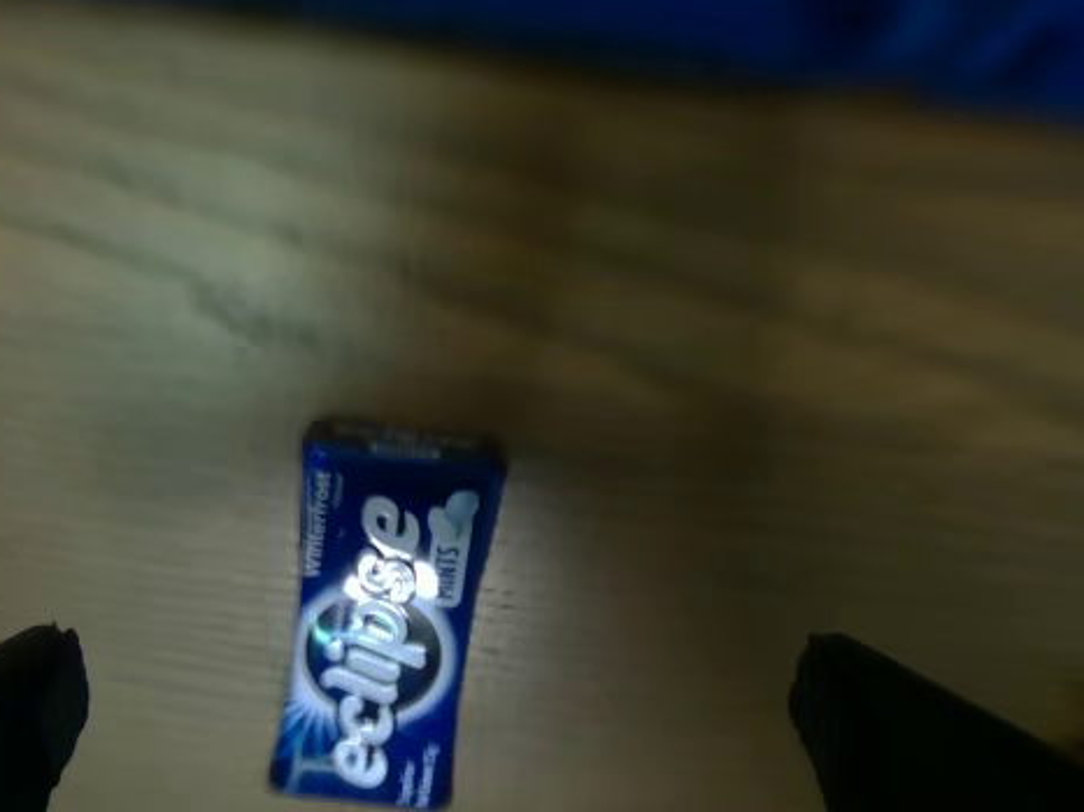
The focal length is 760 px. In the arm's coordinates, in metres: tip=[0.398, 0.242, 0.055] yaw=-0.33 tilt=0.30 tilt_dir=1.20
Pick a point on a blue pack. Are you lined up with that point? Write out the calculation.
Blue pack: pixel (401, 487)
Spot straight below the gripper: (449, 524)
Offset right in the picture: about -0.009 m
Offset up in the picture: about 0.008 m
Picture right, in the arm's axes = (cos(yaw), sin(yaw)) = (cos(-0.33), sin(-0.33)) = (0.946, -0.324)
Picture up, in the arm's axes = (-sin(yaw), cos(yaw)) = (0.324, 0.946)
Move = offset right * picture right + offset up * picture up = -0.009 * (0.946, -0.324) + 0.008 * (0.324, 0.946) = (-0.006, 0.010) m
Goal = tip + move = (0.398, 0.242) + (-0.006, 0.010) = (0.392, 0.252) m
Length of the move = sqrt((-0.006)^2 + 0.010^2) = 0.012 m
Lined up (within 0.02 m)? 0.012 < 0.02, so yes
